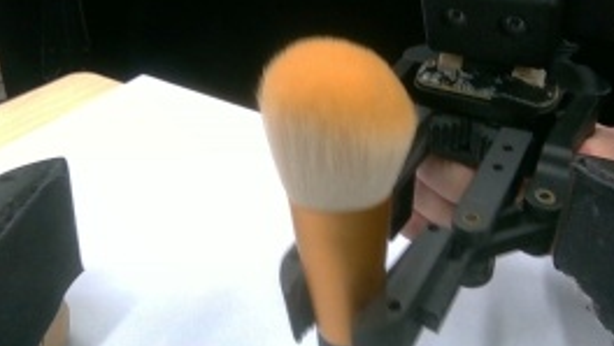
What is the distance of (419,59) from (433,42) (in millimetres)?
20

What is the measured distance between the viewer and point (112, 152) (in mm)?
443

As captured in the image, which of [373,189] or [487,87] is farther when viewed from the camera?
[487,87]

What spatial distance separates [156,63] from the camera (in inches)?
47.33

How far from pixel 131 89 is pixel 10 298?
1.699 feet

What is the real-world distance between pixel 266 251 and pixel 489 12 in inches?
9.80

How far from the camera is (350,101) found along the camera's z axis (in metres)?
0.080

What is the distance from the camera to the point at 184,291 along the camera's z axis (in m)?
0.328

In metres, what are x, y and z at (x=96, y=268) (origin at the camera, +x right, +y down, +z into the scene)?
(-0.142, 0.064, 0.331)

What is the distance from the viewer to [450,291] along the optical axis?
0.438 feet

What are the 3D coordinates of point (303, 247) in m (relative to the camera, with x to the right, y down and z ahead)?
(-0.001, 0.016, 0.110)

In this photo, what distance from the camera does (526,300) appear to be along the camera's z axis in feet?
1.215

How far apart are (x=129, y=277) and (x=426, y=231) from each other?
24.9 cm

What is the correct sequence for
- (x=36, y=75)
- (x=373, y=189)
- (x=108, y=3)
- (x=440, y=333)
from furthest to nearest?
(x=36, y=75)
(x=108, y=3)
(x=440, y=333)
(x=373, y=189)

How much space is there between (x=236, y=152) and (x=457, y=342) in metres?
0.248

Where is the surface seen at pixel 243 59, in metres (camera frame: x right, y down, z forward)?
(-0.137, -0.243, 1.050)

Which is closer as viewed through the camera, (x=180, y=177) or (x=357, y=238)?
(x=357, y=238)

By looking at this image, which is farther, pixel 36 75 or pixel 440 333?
pixel 36 75

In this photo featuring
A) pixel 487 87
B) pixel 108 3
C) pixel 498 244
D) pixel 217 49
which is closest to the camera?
pixel 498 244

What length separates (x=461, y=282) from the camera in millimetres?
140

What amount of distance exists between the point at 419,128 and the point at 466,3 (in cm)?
4.5

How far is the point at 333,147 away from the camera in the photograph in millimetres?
83

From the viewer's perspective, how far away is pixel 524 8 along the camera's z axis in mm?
158
